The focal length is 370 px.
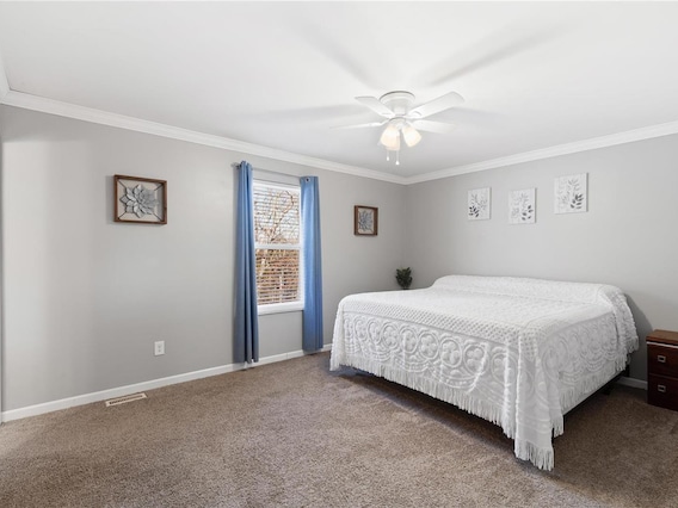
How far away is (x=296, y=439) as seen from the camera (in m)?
2.42

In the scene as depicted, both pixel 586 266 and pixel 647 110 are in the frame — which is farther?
pixel 586 266

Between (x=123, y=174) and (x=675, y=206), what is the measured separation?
186 inches

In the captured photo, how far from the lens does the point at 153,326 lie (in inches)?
130

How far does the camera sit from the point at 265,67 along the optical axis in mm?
2264

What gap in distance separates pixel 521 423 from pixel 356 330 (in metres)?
1.64

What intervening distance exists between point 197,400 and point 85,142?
89.7 inches

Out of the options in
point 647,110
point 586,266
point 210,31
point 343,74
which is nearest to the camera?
point 210,31

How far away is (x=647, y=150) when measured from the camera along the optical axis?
131 inches

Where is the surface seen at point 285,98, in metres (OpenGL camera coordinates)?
(-0.39, 1.14, -2.71)

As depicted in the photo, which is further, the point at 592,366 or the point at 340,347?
the point at 340,347

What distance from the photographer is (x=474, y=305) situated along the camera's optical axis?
302 centimetres

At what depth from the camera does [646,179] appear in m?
3.32

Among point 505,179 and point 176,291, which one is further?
point 505,179

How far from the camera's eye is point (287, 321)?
4226 millimetres

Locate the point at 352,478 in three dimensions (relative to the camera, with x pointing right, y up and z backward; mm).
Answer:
(73, -1217, -2002)

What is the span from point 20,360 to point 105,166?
5.26ft

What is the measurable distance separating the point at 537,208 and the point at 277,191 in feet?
9.49

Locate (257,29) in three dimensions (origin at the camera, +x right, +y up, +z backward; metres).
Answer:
(-0.42, 1.14, -1.88)

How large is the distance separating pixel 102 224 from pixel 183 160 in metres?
0.91

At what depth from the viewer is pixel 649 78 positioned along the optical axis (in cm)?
236

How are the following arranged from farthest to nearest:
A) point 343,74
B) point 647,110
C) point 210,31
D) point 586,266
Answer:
point 586,266
point 647,110
point 343,74
point 210,31

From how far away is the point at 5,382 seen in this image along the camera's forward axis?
8.75 ft
